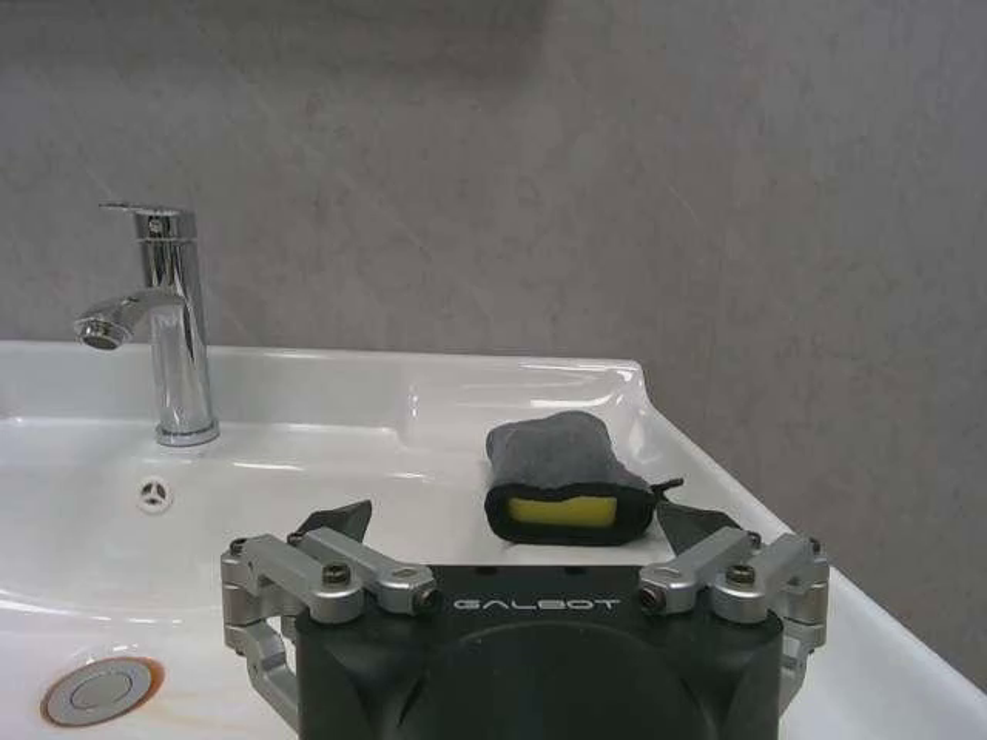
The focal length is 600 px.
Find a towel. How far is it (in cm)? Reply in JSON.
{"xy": [566, 480], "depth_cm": 35.0}
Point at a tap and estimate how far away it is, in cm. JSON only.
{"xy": [167, 327], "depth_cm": 47.2}
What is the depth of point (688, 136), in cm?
54.2
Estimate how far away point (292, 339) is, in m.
0.566
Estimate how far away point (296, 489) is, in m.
0.462
